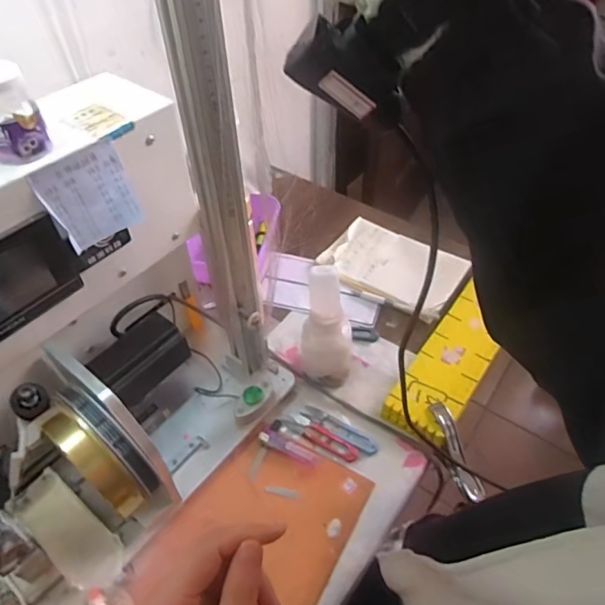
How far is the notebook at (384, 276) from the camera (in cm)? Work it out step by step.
Endpoints: (334, 241), (452, 294)
Real span ≈ 20.4 cm
Span in the image = √((452 - 334)² + (294 - 241)²) = 129 px
Focal length ≈ 490 px
Depth = focal length × real span / span in the image = 490 × 20.4 / 129 = 77.5 cm
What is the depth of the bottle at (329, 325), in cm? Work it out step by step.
Endpoints: (326, 265), (326, 386)
Real span ≈ 14.5 cm
Span in the image = 386 - 265 = 121 px
Depth = focal length × real span / span in the image = 490 × 14.5 / 121 = 58.7 cm
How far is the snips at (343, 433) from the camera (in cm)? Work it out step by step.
Endpoints: (302, 407), (378, 451)
Real span ≈ 10.6 cm
Span in the image = √((378 - 302)² + (451 - 407)²) = 88 px
Depth = focal length × real span / span in the image = 490 × 10.6 / 88 = 59.0 cm
